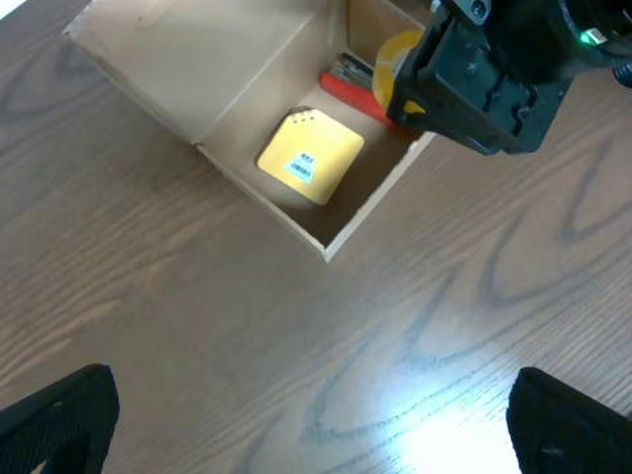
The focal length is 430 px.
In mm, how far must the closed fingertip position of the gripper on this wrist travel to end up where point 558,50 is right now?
156

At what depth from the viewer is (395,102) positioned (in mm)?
241

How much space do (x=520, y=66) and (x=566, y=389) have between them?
0.149 m

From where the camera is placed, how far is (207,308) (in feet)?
1.374

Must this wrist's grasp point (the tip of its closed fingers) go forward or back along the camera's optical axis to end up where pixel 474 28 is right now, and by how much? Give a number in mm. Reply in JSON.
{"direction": "forward", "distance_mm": 83}

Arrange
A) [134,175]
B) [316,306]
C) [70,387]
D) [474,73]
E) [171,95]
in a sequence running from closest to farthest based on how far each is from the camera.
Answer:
1. [70,387]
2. [474,73]
3. [171,95]
4. [316,306]
5. [134,175]

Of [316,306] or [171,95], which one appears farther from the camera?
[316,306]

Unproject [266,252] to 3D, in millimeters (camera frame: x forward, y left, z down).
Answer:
(424, 49, 15)

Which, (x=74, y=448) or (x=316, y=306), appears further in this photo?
(x=316, y=306)

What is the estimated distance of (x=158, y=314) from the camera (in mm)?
420

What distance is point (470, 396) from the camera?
1.291 ft

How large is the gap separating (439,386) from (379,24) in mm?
331

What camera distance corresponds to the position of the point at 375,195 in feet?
1.053

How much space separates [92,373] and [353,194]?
35.3cm

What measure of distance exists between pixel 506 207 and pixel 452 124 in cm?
23.8

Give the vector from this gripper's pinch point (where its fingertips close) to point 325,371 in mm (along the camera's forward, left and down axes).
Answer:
(309, -12, 94)

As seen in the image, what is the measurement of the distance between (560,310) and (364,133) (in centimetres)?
25.1

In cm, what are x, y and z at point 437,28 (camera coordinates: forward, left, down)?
(19.2, -5.5, -9.4)

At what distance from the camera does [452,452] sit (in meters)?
0.388

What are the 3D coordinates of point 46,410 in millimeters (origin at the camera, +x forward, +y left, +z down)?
(72, 46, 30)

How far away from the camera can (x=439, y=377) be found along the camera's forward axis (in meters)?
0.398

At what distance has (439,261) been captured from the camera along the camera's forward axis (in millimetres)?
413

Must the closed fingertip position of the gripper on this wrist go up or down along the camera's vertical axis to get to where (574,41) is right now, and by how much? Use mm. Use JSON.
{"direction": "up", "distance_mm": 103}

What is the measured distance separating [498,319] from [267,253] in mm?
228

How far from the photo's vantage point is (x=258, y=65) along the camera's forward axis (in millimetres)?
348

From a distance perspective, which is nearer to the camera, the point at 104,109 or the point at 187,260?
the point at 187,260

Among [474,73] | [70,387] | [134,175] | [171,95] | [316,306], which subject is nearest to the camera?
[70,387]
